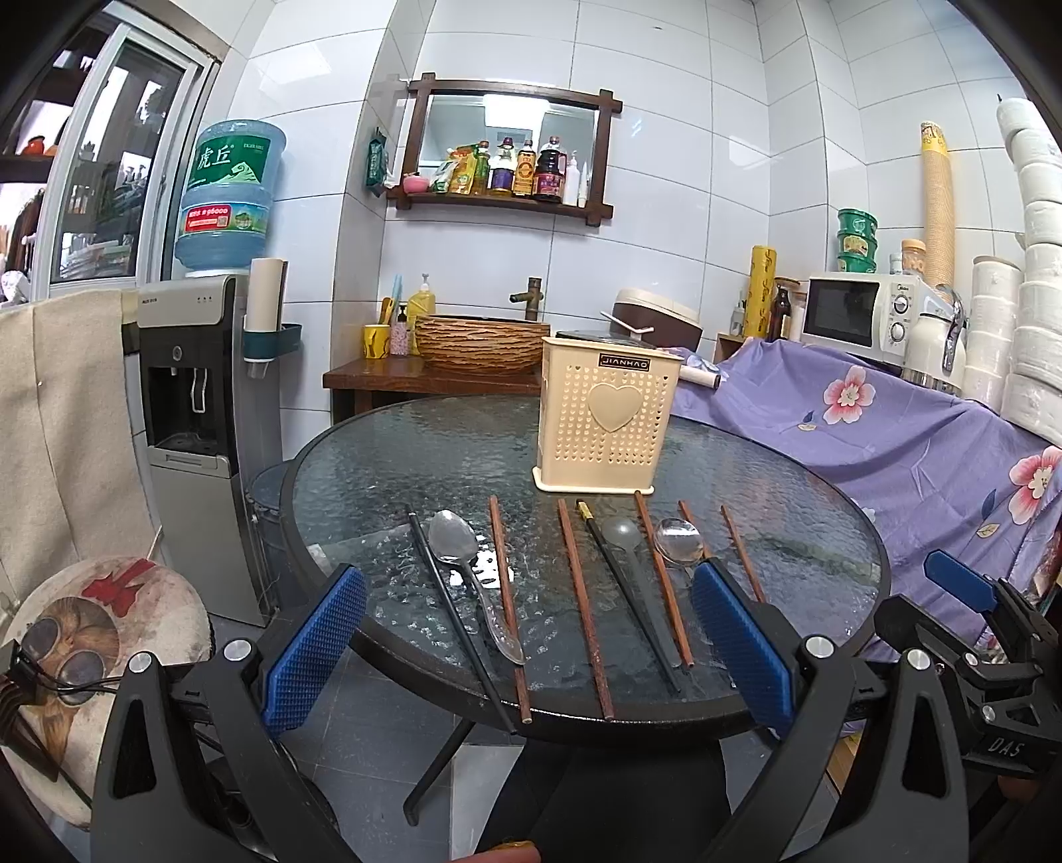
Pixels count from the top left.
**What's nearer the camera in this picture, the woven basin or the translucent grey spoon located at x=623, y=534?
A: the woven basin
B: the translucent grey spoon**
B: the translucent grey spoon

**Which is closer to where the photo was taken from, the microwave or the cream perforated utensil holder?
A: the cream perforated utensil holder
B: the microwave**
A: the cream perforated utensil holder

**Edge to edge, how wide is the cream perforated utensil holder?
A: 25.5 cm
B: 13.6 cm**
B: 13.6 cm

